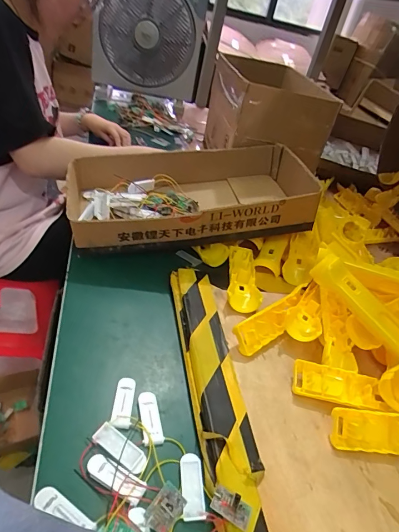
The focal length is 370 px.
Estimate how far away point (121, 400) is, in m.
0.399
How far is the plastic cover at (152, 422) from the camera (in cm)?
39.6
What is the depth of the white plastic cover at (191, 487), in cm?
34.8
